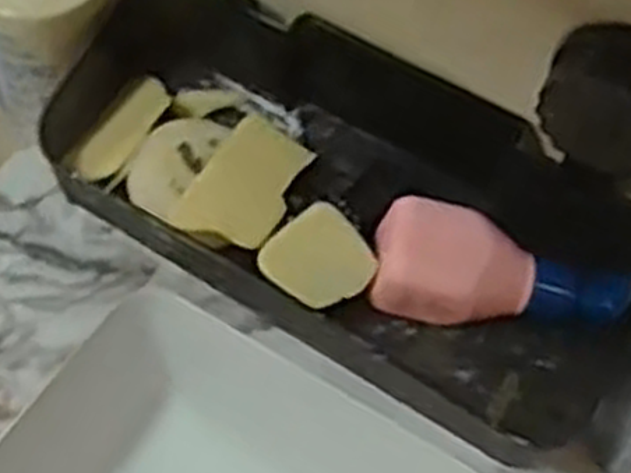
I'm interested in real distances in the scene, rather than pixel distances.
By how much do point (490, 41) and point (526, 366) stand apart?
15.6 centimetres

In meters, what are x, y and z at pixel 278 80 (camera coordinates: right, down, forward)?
(-0.019, -0.078, 0.555)

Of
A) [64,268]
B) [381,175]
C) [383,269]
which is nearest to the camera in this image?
[383,269]

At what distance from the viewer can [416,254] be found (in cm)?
46.4

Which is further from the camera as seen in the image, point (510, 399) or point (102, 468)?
point (102, 468)

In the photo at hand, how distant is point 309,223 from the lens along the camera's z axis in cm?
47.9

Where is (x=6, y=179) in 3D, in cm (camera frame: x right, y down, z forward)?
(-16.7, -3.1, 59.1)

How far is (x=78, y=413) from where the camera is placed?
56.9cm

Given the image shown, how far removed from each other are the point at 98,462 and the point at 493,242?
0.856 ft

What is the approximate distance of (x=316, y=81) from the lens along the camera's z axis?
55.8cm

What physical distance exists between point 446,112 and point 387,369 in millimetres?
173

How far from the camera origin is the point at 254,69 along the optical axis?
55.8 centimetres

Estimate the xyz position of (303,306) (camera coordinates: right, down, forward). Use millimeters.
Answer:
(-5, 29, 465)

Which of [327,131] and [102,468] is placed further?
[102,468]

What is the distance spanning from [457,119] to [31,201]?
0.761 ft

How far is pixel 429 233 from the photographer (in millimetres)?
465

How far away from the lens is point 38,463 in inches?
21.97

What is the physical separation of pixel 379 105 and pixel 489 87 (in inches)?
2.60

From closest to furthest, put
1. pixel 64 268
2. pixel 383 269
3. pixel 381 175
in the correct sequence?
1. pixel 383 269
2. pixel 381 175
3. pixel 64 268

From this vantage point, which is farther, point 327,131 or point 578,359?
point 327,131

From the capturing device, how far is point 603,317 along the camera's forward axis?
1.549 feet

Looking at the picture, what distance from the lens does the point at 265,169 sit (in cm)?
49.0

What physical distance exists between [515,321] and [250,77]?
0.178 m
